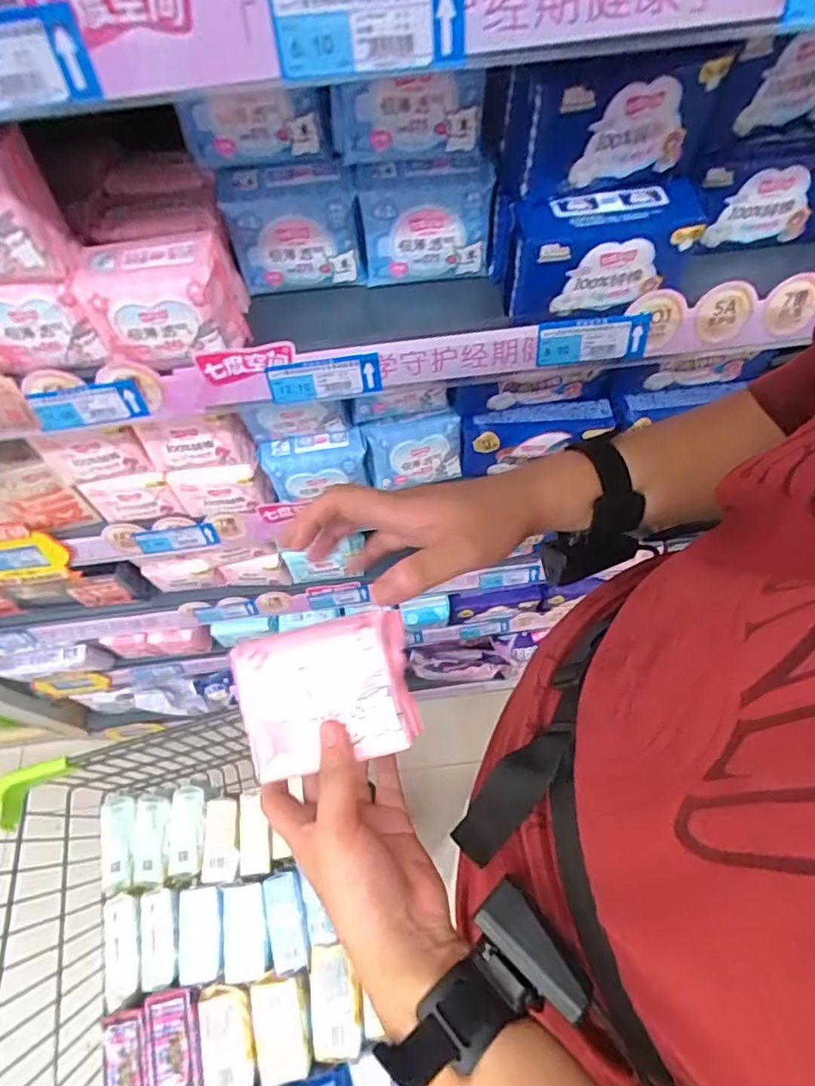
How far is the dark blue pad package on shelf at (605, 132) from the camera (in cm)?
44.1
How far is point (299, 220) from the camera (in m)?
0.498
